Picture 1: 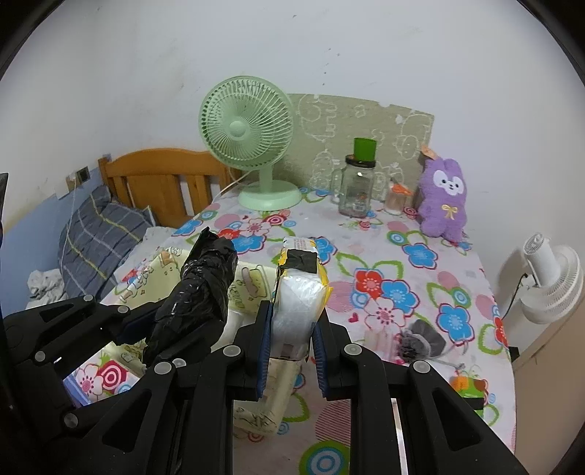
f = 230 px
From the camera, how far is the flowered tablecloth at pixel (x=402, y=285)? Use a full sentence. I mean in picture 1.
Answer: Measured from the camera, the flowered tablecloth at pixel (x=402, y=285) is 34.6 centimetres away.
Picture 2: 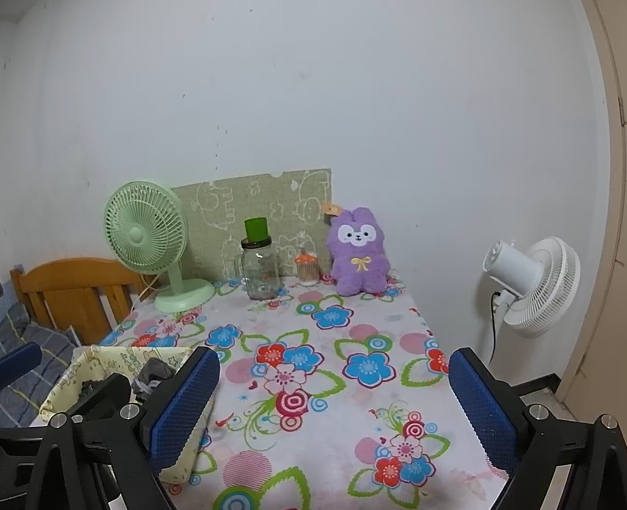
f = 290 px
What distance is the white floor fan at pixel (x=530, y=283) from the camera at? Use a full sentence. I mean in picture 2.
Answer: The depth of the white floor fan at pixel (x=530, y=283) is 58.0 centimetres.
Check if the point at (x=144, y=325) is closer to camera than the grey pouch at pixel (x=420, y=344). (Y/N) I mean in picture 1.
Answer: Y
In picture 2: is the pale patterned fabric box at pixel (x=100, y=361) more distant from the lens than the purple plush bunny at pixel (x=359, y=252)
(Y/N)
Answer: N
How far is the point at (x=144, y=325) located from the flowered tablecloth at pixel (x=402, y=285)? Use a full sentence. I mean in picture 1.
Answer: Taking depth into account, the point at (x=144, y=325) and the flowered tablecloth at pixel (x=402, y=285) are 36.5 centimetres apart.
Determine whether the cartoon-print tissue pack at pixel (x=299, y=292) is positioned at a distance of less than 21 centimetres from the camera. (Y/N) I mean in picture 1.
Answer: Y
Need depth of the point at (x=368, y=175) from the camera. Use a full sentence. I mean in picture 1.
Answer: The camera is separated from the point at (x=368, y=175) by 45.7 centimetres.
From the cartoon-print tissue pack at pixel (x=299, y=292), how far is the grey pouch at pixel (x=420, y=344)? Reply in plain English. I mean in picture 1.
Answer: Straight-line distance, the cartoon-print tissue pack at pixel (x=299, y=292) to the grey pouch at pixel (x=420, y=344): 21.6 centimetres.
